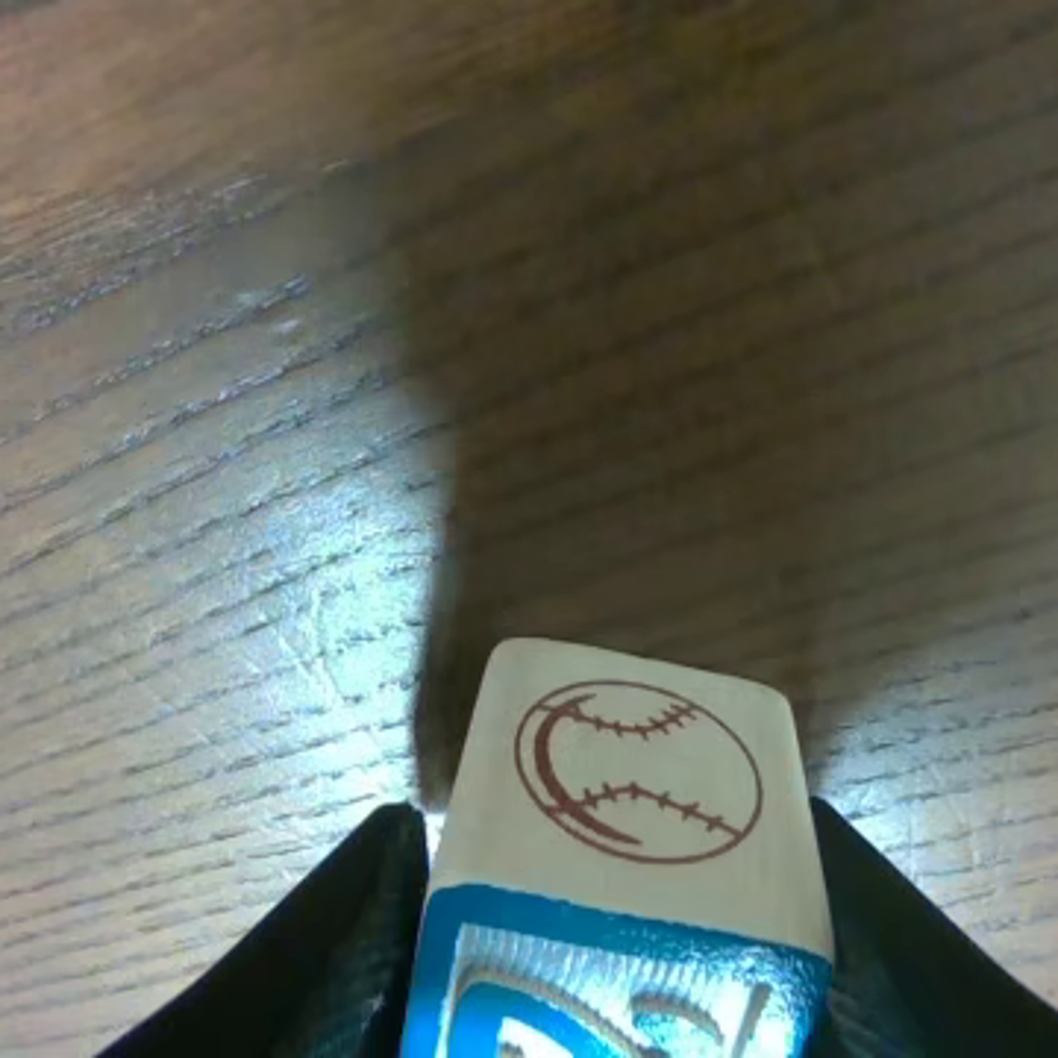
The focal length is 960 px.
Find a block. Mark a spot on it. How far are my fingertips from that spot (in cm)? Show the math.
Where the fingertips would meet: at (585, 875), depth ≈ 9.5 cm
Block: at (627, 924), depth ≈ 6.8 cm
Forward = object depth − fingertip depth = 6.8 − 9.5 = -2.7 cm
Right of the fingertips ≈ 0.3 cm
Down from the fingertips ≈ -0.6 cm
Total distance = √(forward² + right² + down²) = √((-2.7)² + 0.3² + (-0.6)²) = 2.8 cm
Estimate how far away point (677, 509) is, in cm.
8.5
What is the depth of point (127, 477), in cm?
8.7
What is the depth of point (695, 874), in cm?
7.2
